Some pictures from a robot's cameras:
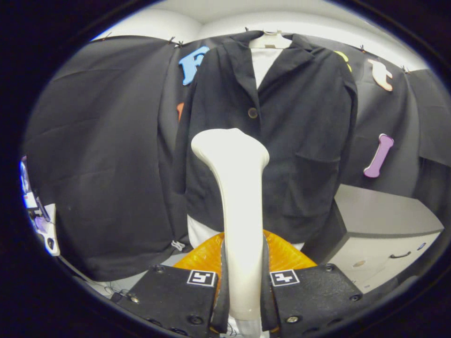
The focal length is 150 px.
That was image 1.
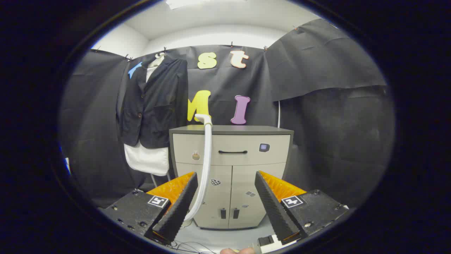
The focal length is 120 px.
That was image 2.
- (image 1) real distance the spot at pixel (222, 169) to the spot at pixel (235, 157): 2 cm
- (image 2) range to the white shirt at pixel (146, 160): 49 cm
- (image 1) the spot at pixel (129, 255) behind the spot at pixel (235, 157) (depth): 79 cm
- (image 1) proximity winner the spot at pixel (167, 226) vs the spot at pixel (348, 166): the spot at pixel (348, 166)
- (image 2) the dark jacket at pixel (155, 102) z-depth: 49 cm
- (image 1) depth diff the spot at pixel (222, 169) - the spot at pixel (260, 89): -13 cm
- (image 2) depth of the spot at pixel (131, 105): 47 cm
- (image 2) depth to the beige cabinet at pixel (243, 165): 47 cm
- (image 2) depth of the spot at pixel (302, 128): 72 cm
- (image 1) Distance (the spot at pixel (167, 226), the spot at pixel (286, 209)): 116 cm
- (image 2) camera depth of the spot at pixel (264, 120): 104 cm
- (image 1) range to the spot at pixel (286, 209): 29 cm
